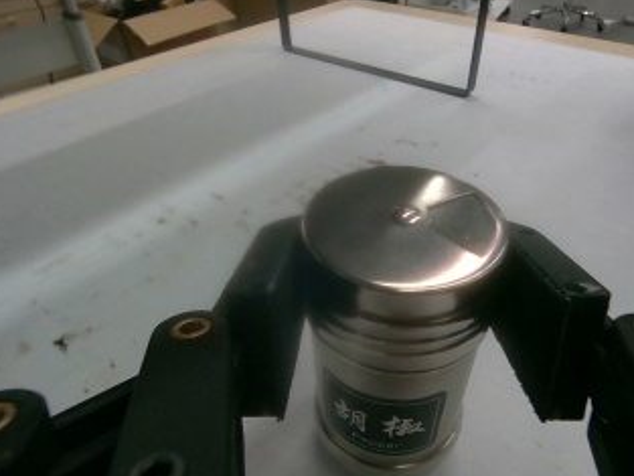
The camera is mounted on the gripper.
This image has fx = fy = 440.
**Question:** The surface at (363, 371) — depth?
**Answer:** About 7.6 centimetres from the camera.

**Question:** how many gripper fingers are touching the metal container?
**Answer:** two

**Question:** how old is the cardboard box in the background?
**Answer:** Can't tell the box's age from a photo.

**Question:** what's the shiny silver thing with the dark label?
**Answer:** a pepper shaker

